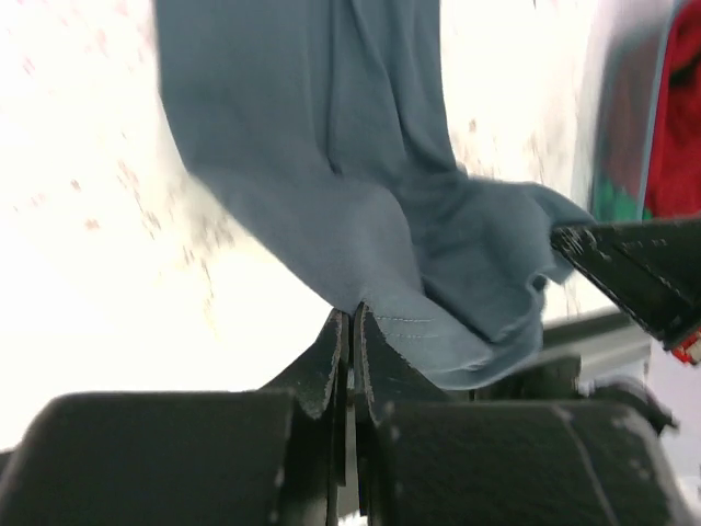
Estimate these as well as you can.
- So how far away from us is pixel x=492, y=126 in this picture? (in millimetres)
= 435
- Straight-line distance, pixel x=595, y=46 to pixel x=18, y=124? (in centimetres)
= 57.0
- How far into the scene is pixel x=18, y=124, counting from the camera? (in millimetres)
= 243
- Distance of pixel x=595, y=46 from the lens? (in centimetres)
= 50.1
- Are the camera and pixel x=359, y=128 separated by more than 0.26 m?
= Yes
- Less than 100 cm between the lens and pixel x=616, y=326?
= Yes
